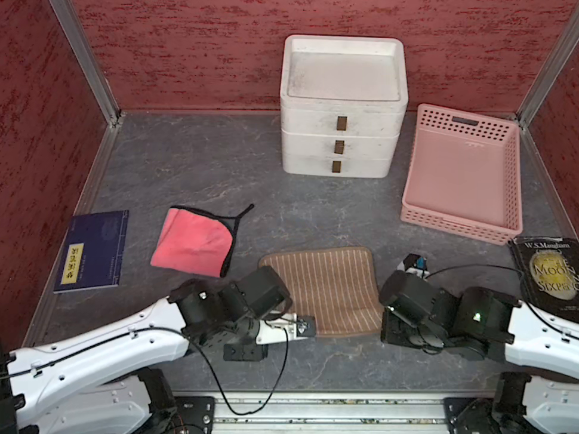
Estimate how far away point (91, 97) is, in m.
1.177
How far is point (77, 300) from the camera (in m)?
0.901
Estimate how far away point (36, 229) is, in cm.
93.0
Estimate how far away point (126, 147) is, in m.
1.158
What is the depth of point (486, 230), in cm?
93.9
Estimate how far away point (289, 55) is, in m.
0.985
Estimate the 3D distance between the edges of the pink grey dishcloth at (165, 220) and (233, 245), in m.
0.169
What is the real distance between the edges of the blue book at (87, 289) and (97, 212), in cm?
17.7
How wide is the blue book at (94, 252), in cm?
13.4
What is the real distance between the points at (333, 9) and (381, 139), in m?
0.324
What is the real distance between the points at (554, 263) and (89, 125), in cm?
118.7
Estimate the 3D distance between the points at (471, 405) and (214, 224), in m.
0.612
